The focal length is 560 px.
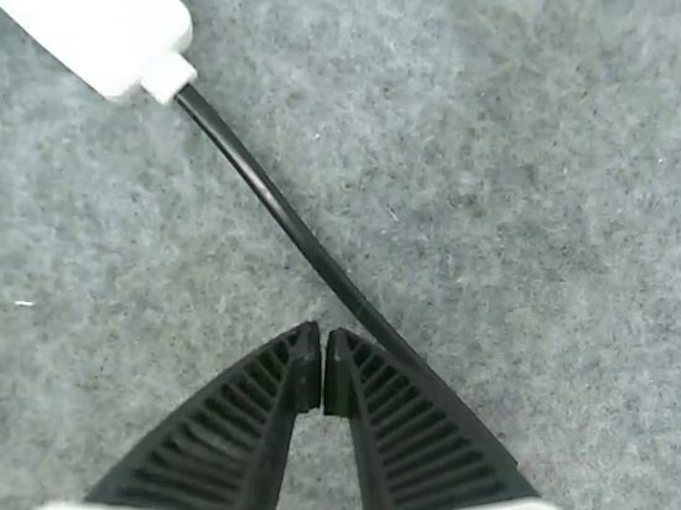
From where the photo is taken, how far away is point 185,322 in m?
0.145

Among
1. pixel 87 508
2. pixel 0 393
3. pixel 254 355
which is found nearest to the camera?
pixel 87 508

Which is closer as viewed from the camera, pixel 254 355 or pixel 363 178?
pixel 254 355

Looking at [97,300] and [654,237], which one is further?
[654,237]

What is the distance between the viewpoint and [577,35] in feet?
0.523

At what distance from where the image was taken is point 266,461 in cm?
9.2

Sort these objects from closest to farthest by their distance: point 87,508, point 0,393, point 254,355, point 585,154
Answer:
1. point 87,508
2. point 254,355
3. point 0,393
4. point 585,154

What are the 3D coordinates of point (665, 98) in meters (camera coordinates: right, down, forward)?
(0.098, -0.047, 0.164)

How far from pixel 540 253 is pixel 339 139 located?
66mm

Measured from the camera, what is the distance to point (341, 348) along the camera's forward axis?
120 millimetres

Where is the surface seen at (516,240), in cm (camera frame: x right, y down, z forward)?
(5.0, -0.4, 15.7)

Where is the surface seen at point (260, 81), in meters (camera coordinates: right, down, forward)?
(-0.021, -0.046, 0.147)

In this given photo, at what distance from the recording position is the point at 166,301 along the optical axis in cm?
14.4

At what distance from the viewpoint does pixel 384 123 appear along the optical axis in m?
0.152

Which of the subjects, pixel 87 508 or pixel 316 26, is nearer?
pixel 87 508

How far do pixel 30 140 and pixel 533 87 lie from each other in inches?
5.24

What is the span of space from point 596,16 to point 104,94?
13.6 cm

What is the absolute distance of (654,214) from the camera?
163 mm

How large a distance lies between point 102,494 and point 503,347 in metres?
0.111

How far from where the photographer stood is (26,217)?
140 mm

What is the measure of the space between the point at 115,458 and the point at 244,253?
2.36 inches

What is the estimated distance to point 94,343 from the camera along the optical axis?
142 millimetres

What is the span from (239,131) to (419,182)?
0.163ft
